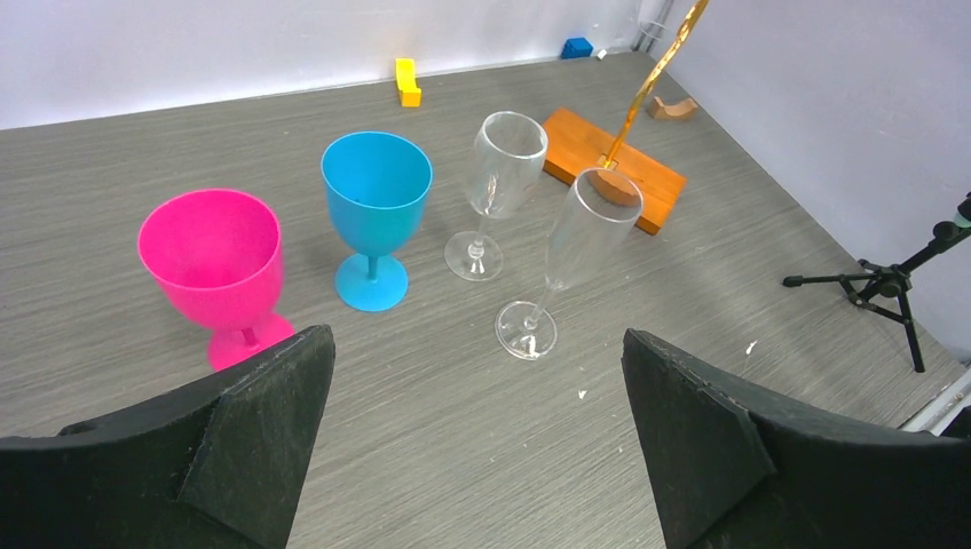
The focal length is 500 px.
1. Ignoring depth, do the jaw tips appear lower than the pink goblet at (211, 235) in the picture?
yes
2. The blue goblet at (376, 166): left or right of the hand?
left
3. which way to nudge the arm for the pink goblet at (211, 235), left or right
left
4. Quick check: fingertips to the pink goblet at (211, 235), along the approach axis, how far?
6.9 in
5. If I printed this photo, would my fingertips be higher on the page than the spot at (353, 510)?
yes
